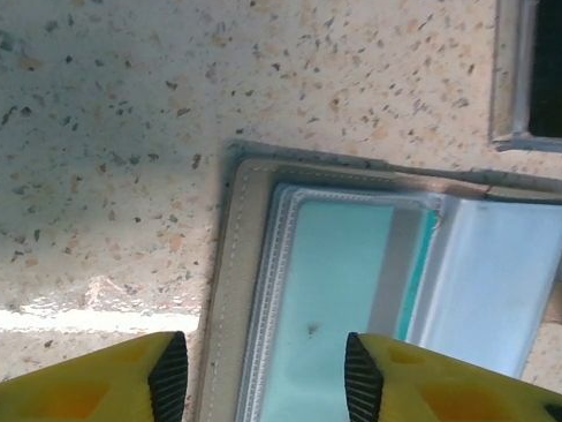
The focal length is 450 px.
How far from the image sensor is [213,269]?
0.452 ft

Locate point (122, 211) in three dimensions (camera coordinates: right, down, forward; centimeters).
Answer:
(-4.3, 0.0, 12.1)

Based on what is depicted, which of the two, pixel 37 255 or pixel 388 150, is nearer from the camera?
pixel 37 255

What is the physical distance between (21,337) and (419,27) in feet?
0.498

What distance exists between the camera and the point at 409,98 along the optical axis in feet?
0.498

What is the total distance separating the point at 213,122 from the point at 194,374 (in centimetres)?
8.0

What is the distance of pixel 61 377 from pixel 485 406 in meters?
0.064

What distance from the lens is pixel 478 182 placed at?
0.177m

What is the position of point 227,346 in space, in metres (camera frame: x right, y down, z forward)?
(-0.017, 0.042, 0.139)

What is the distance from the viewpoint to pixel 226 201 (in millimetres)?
134

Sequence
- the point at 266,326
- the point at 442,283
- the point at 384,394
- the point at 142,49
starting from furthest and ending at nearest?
1. the point at 442,283
2. the point at 266,326
3. the point at 142,49
4. the point at 384,394

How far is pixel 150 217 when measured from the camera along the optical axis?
4.92 inches

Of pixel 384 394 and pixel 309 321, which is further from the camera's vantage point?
pixel 309 321

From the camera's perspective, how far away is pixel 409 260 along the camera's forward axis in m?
0.155

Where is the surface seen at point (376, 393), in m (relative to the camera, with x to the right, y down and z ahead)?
(0.015, 0.029, 0.073)

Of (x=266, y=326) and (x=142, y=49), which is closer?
(x=142, y=49)

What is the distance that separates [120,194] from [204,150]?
0.086 ft

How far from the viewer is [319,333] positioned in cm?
14.5

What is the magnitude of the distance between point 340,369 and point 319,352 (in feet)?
0.038

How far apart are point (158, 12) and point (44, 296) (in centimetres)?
8.1

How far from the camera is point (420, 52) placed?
0.488 feet

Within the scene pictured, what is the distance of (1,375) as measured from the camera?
11.9 cm

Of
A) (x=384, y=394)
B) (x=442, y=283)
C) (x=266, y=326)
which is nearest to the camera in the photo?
(x=384, y=394)
